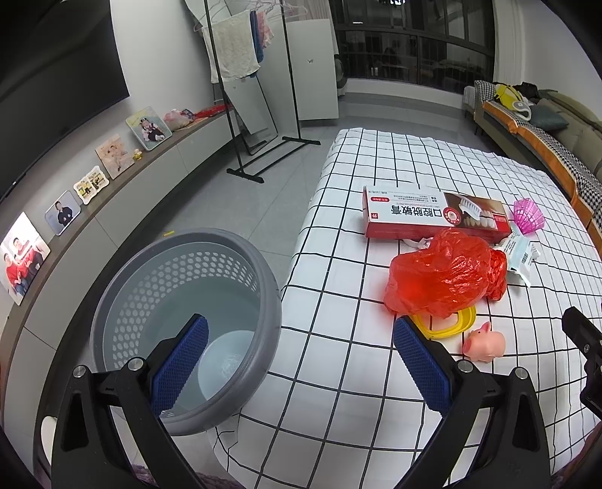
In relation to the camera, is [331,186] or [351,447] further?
[331,186]

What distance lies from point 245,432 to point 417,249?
26.9cm

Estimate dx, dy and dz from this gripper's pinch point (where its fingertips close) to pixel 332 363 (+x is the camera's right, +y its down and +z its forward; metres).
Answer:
(0.027, 0.063, 0.055)

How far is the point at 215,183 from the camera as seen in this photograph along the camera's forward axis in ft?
4.329

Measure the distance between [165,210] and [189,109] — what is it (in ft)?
2.268

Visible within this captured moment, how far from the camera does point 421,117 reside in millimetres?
2042

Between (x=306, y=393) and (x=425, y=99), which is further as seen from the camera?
(x=425, y=99)

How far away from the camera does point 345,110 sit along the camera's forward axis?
2.170 meters

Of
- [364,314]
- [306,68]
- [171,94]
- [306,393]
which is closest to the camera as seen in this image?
[306,393]

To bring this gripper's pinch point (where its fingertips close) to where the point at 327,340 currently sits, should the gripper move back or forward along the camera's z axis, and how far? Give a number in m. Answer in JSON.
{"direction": "forward", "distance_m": 0.070}

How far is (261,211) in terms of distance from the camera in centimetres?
107.4

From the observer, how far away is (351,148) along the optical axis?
0.456 m

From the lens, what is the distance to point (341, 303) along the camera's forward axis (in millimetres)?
225

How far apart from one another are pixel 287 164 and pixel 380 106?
1918 mm

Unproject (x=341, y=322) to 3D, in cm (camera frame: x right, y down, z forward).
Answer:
(3.8, 6.7, 21.1)

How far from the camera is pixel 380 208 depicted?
23.8 centimetres

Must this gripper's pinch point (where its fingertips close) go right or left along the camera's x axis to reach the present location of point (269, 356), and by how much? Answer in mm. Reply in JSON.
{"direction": "left", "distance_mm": 28}

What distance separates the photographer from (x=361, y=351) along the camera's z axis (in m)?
0.190

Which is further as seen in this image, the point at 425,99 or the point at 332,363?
the point at 425,99

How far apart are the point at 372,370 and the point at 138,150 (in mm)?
1284

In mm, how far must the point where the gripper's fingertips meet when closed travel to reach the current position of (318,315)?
94

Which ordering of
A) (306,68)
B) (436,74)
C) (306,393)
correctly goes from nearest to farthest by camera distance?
(306,393), (306,68), (436,74)

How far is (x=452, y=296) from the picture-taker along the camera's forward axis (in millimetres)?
135

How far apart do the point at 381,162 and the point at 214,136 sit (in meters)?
1.107

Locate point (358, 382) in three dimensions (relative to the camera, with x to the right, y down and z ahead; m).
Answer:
(0.049, 0.112, 0.171)

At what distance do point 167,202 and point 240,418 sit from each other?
4.687 feet

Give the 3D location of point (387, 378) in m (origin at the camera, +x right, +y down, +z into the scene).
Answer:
(0.074, 0.110, 0.169)
